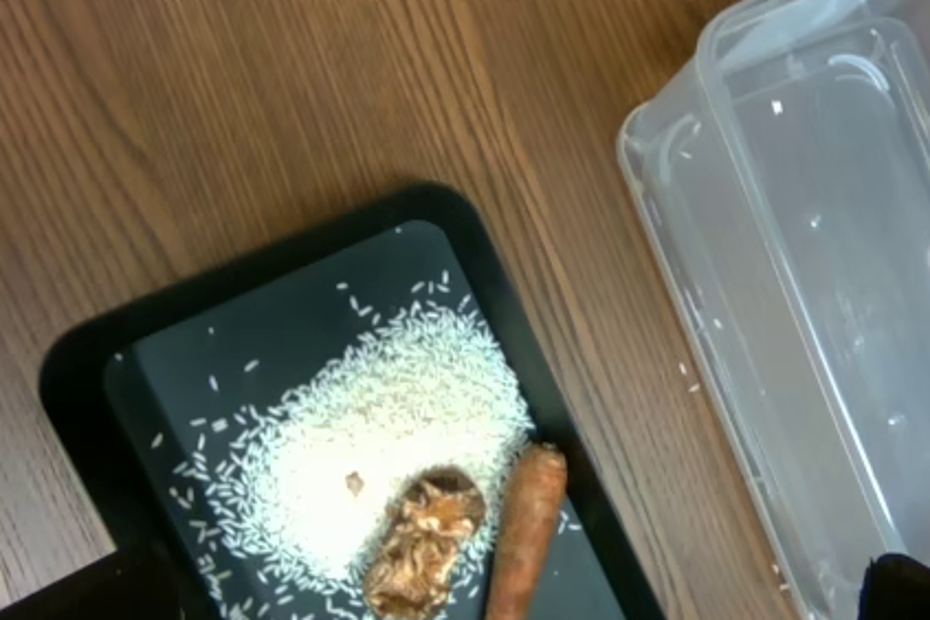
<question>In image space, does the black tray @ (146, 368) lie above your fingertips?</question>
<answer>Yes.</answer>
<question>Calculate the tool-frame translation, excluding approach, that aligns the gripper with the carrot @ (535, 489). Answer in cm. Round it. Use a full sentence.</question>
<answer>To line the gripper up with the carrot @ (535, 489) in its own frame, it should move 1cm to the right and 14cm down.</answer>
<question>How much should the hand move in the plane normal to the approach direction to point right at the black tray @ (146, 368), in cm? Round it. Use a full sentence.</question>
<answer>The alignment correction needed for the black tray @ (146, 368) in the gripper frame is 16cm to the left and 8cm down.</answer>
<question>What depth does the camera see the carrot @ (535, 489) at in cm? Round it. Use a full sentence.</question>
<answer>The carrot @ (535, 489) has a depth from the camera of 32cm.</answer>
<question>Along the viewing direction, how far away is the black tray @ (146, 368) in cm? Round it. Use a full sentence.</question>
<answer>The black tray @ (146, 368) has a depth from the camera of 31cm.</answer>
